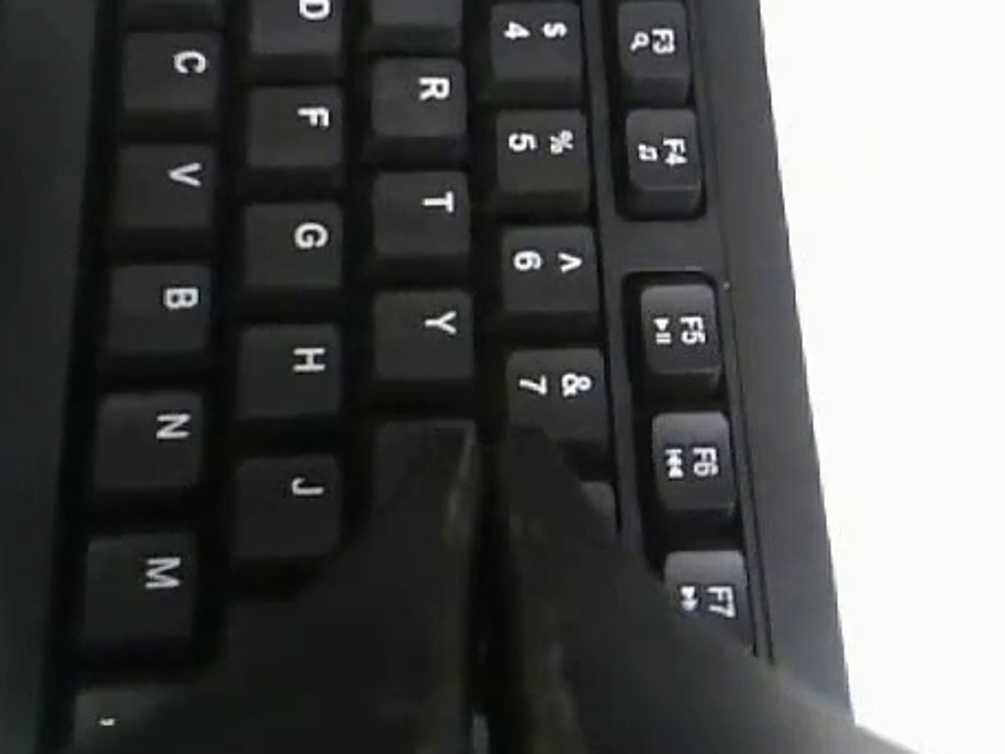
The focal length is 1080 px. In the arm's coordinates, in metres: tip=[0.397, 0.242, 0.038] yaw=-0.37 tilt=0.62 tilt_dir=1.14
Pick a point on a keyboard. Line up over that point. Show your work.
Keyboard: pixel (320, 115)
Spot straight below the gripper: (467, 562)
Error right in the picture: about -0.025 m
Error up in the picture: about 0.067 m
Picture right, in the arm's axes = (cos(yaw), sin(yaw)) = (cos(-0.37), sin(-0.37)) = (0.932, -0.362)
Picture up, in the arm's axes = (-sin(yaw), cos(yaw)) = (0.362, 0.932)
Move = error right * picture right + error up * picture up = -0.025 * (0.932, -0.362) + 0.067 * (0.362, 0.932) = (0.001, 0.071) m
New position = tip + move = (0.397, 0.242) + (0.001, 0.071) = (0.398, 0.313) m
Distance to move = sqrt(0.001^2 + 0.071^2) = 0.071 m
Lined up already (within 0.02 m)? 0.071 >= 0.02, so no
